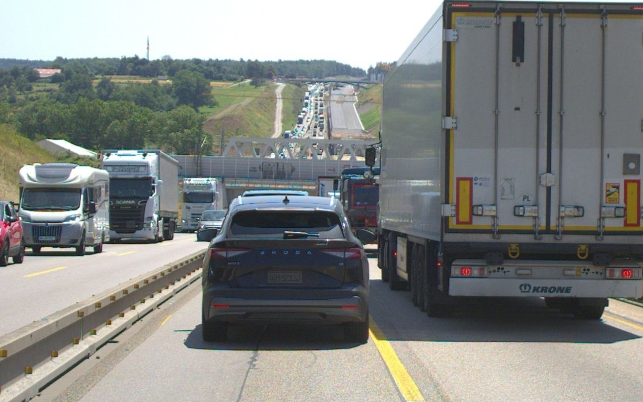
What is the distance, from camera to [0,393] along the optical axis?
481 inches

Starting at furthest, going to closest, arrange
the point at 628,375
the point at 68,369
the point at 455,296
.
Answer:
1. the point at 455,296
2. the point at 628,375
3. the point at 68,369

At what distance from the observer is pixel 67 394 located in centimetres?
1413

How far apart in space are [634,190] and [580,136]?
91 cm

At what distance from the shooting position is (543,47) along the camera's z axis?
21.2m

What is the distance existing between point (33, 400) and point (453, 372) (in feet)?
15.1

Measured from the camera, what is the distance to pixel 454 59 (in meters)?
22.0

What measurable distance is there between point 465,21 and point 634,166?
104 inches

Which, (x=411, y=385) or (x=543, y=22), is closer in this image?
(x=411, y=385)

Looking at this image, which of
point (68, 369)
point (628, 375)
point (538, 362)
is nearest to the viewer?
point (68, 369)

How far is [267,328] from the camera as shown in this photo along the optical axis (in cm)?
1857

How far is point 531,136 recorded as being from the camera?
2122 centimetres

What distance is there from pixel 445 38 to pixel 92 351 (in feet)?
29.0

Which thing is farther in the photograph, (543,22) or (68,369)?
(543,22)

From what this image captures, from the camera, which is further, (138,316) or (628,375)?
(138,316)

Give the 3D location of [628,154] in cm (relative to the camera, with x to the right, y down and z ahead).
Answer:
(362, -55, 2124)

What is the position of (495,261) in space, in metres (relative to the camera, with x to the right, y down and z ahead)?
(2.06, 0.71, 21.35)

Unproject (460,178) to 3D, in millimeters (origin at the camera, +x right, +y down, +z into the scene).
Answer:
(1625, -268, 21015)

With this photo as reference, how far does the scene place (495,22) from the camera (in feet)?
69.5

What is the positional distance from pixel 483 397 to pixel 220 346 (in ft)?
17.6

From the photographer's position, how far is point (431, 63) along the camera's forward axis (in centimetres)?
2622

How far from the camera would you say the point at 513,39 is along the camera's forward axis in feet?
69.6

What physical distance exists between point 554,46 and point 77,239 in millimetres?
34347
